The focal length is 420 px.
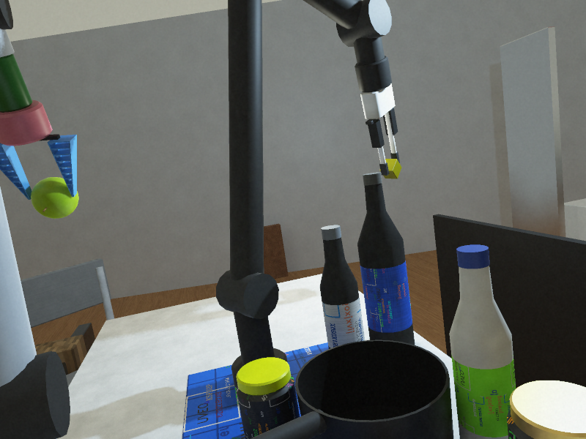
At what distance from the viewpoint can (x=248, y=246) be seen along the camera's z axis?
2.099 feet

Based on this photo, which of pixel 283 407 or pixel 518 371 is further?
pixel 518 371

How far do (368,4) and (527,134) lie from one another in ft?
6.679

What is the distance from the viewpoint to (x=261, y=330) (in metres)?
0.654

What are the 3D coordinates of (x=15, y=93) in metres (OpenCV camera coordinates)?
(-0.396, -0.180, 0.606)

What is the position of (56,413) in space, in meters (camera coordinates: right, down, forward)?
(-0.201, 0.165, 0.361)

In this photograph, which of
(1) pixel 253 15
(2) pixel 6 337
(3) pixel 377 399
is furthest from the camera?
(1) pixel 253 15

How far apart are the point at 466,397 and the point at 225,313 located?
0.678 meters

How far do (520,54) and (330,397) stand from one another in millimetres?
2424

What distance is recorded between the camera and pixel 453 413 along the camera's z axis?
539 mm

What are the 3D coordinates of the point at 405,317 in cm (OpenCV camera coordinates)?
(18.6, 16.2, 70.2)

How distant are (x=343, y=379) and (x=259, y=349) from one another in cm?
15.2

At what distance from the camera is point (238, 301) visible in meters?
0.627

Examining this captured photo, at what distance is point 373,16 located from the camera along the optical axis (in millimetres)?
742

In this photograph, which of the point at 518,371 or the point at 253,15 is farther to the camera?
the point at 518,371

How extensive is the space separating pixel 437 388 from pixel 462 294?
13.8 cm

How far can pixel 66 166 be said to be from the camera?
67.8cm

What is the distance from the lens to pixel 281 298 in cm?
107.2

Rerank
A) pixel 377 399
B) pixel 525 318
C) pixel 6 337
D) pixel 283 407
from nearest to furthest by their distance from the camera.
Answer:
pixel 6 337, pixel 283 407, pixel 377 399, pixel 525 318

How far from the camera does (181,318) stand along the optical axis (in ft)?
3.391

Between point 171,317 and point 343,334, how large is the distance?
0.549 meters

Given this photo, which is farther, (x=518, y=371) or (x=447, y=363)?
(x=518, y=371)

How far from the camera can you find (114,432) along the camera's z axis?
23.89 inches
